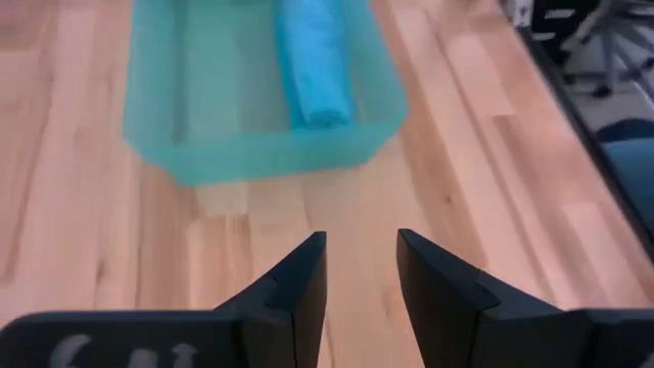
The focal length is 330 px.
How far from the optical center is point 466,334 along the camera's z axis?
0.06 m

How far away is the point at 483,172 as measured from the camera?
29.5cm

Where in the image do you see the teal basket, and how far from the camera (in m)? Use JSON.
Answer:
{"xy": [255, 158], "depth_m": 0.240}

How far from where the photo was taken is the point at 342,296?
0.781ft

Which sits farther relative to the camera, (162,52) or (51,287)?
(162,52)

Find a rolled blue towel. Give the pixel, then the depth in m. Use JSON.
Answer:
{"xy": [311, 61], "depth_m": 0.276}

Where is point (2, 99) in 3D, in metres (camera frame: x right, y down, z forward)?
(-0.280, -0.075, 0.281)

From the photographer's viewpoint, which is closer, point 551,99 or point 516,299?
point 516,299

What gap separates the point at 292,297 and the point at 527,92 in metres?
0.37

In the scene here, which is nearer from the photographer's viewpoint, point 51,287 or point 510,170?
point 51,287

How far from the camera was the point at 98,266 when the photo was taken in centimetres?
23.0

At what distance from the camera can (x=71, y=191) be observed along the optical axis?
0.826 feet

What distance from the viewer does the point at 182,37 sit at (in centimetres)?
33.0

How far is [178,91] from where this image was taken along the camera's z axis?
30.1 centimetres

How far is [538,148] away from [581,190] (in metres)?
0.05

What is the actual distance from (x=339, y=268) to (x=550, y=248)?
17.6cm

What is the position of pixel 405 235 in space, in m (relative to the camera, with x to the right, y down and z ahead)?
(0.023, 0.015, 0.101)

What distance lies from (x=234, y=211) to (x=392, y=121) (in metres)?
0.14

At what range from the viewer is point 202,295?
9.01 inches
